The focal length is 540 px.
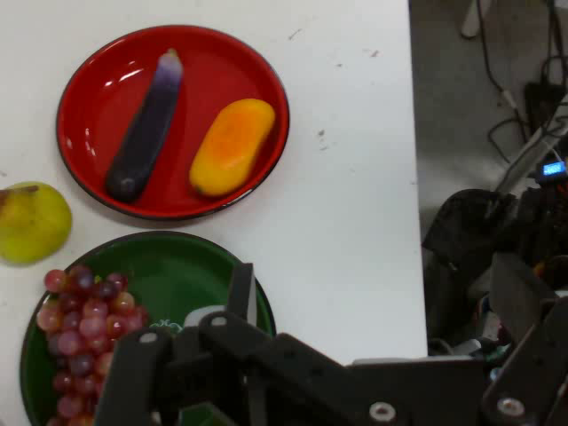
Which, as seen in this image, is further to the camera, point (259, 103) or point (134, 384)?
point (259, 103)

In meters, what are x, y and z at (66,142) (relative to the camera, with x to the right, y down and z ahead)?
(-0.221, -0.071, 0.549)

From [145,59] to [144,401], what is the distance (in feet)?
1.86

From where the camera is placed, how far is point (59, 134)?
0.55 m

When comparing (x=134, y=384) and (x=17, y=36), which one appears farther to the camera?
(x=17, y=36)

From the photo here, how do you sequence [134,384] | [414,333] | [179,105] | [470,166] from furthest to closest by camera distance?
1. [470,166]
2. [179,105]
3. [414,333]
4. [134,384]

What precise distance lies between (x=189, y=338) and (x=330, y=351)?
38.6 cm

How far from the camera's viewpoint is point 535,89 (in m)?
1.28

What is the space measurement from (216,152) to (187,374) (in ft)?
1.39

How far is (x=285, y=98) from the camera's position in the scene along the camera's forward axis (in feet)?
1.92

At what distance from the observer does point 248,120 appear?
0.55 meters

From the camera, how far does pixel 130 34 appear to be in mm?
598

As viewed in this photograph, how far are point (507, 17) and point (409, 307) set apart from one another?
1.16 meters

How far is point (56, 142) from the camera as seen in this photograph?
1.899ft

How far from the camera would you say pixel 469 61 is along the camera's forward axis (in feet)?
4.41

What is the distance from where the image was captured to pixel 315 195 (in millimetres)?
568

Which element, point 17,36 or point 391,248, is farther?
point 17,36

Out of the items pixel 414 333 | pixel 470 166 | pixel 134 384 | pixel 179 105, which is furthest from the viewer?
pixel 470 166

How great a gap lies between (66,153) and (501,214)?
0.73 m

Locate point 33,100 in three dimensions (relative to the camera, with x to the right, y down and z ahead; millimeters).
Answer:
(-277, -123, 597)

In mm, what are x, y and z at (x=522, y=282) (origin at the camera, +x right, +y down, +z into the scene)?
(68, 20, 155)

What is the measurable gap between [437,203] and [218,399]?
110.3cm

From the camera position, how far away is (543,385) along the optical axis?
9.9 centimetres
